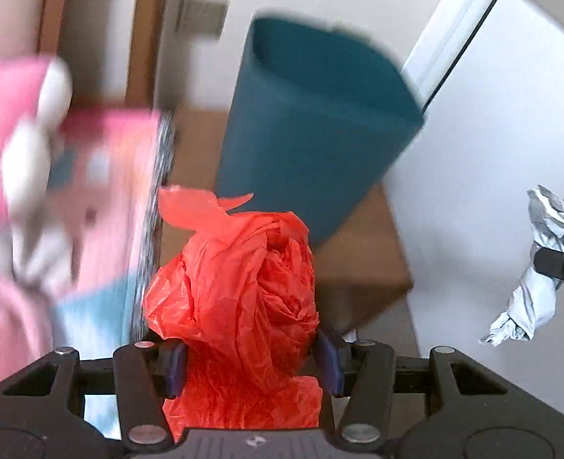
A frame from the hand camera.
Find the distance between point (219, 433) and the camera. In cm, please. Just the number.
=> 5.9
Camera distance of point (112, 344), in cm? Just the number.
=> 39.9
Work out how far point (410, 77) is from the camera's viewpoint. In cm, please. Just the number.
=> 69.6
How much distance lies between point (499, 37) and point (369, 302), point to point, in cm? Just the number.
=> 56.8
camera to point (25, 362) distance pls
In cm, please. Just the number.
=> 28.4
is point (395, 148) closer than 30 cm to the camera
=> no
